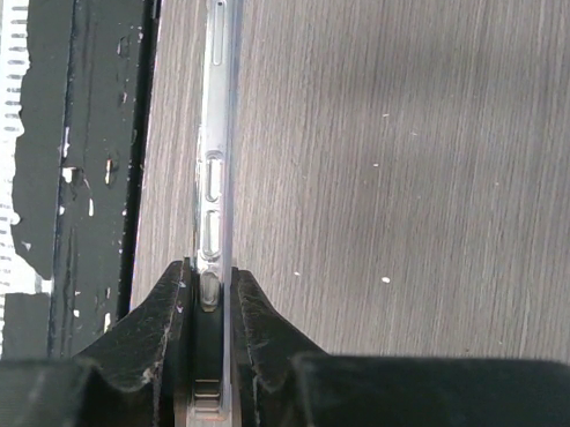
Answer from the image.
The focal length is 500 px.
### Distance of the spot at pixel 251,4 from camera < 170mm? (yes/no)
No

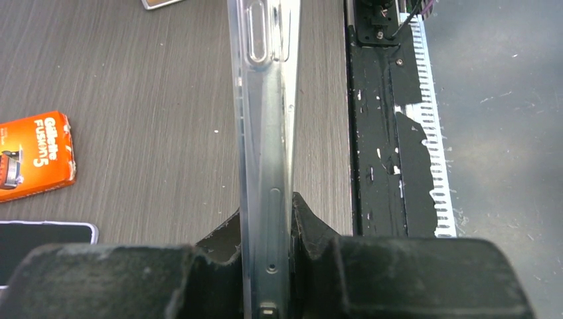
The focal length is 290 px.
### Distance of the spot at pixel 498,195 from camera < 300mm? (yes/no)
No

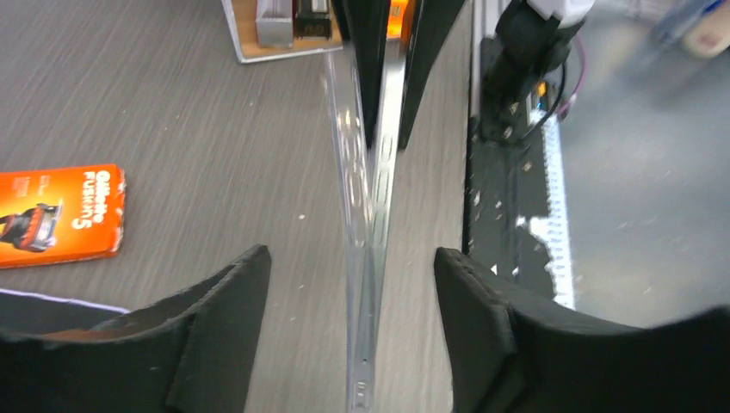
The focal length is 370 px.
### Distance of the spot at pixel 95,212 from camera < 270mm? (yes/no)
No

